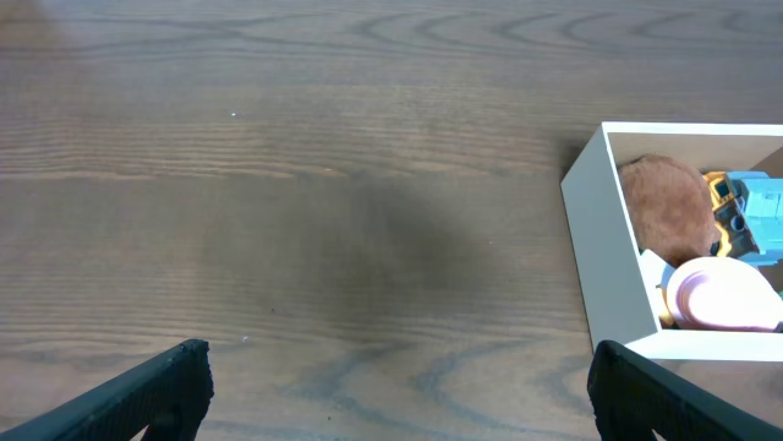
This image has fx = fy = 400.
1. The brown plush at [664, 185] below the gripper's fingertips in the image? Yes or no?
No.
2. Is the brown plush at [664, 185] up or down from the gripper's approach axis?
Shift down.
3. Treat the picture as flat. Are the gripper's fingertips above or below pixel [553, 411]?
In the picture, the gripper's fingertips are above pixel [553, 411].
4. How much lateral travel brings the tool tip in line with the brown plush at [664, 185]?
From here, 23.4 centimetres right.
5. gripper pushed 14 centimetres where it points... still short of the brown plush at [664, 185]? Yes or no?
yes
